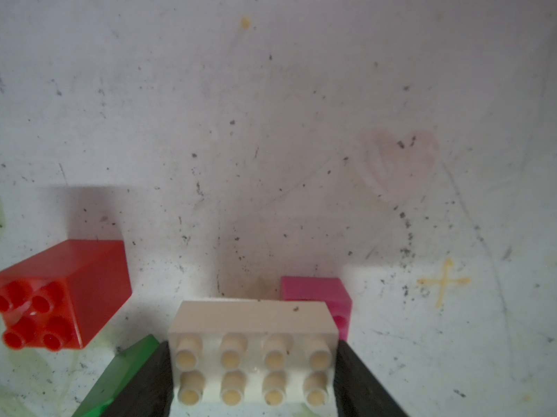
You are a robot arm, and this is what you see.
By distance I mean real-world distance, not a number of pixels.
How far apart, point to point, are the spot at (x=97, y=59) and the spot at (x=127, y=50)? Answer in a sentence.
My estimate is 0.6 in.

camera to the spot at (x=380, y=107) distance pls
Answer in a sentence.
It's 4.3 in away.

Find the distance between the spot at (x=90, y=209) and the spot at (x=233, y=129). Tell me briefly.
3.3 in

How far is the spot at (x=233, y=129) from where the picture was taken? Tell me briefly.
Around 4.2 in.

